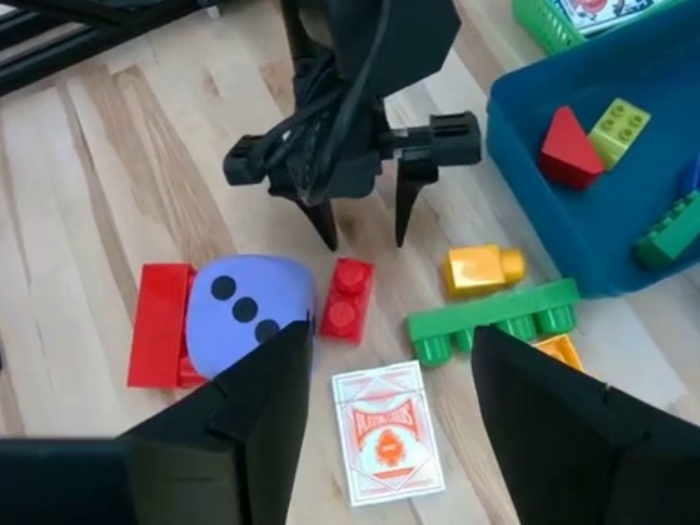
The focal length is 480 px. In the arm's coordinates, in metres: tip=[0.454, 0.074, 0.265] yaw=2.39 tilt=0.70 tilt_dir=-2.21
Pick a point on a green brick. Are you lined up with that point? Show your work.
Green brick: pixel (697, 208)
Going straight down, the gripper lands at: (392, 400)
Offset right in the picture ≈ 0.232 m
Offset up in the picture ≈ 0.138 m
Picture right, in the arm's axes = (cos(yaw), sin(yaw)) = (cos(2.39), sin(2.39)) = (-0.731, 0.683)
Picture up, in the arm's axes = (-sin(yaw), cos(yaw)) = (-0.683, -0.731)
Move = offset right × picture right + offset up × picture up = 0.232 × (-0.731, 0.683) + 0.138 × (-0.683, -0.731) = (-0.264, 0.058) m
New position = tip + move = (0.454, 0.074) + (-0.264, 0.058) = (0.190, 0.132) m
Distance to move = √((-0.264)² + 0.058²) = 0.270 m
Lined up (within 0.02 m)? 0.270 ≥ 0.02, so no
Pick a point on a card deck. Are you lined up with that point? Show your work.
Card deck: pixel (387, 441)
Going straight down, the gripper lands at: (392, 400)
Offset right in the picture ≈ -0.004 m
Offset up in the picture ≈ -0.027 m
Picture right, in the arm's axes = (cos(yaw), sin(yaw)) = (cos(2.39), sin(2.39)) = (-0.731, 0.683)
Picture up, in the arm's axes = (-sin(yaw), cos(yaw)) = (-0.683, -0.731)
Move = offset right × picture right + offset up × picture up = -0.004 × (-0.731, 0.683) + (-0.027) × (-0.683, -0.731) = (0.021, 0.017) m
New position = tip + move = (0.454, 0.074) + (0.021, 0.017) = (0.475, 0.091) m
Distance to move = √(0.021² + 0.017²) = 0.027 m
Lined up (within 0.02 m)? 0.027 ≥ 0.02, so no
